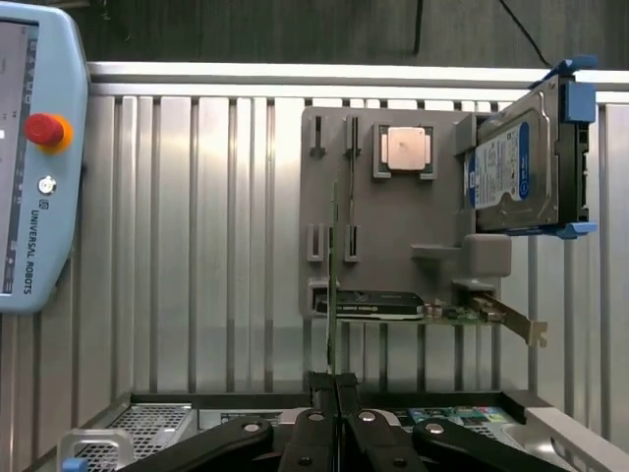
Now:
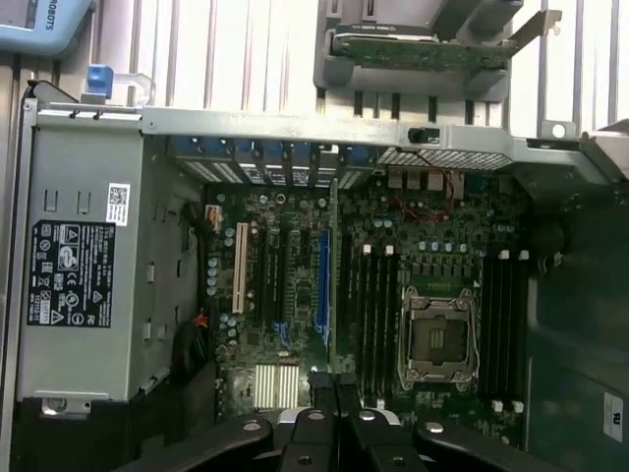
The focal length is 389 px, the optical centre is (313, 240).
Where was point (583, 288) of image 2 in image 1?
out of view
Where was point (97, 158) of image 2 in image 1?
out of view
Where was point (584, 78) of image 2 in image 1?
[575, 286]
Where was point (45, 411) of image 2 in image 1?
out of view
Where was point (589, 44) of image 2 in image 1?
[579, 251]
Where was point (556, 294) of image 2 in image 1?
out of view
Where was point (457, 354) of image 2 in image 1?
out of view
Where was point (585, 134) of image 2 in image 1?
out of view
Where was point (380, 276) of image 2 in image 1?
out of view
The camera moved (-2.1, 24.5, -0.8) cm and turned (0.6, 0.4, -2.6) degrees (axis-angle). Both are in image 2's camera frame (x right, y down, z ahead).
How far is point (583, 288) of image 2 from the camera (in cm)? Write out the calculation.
In image 1: out of view, so can't triangulate
Depth by eye ≈ 31.4 cm
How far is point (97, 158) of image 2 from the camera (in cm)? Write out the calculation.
In image 1: out of view, so can't triangulate
Depth by eye ≈ 23.6 cm
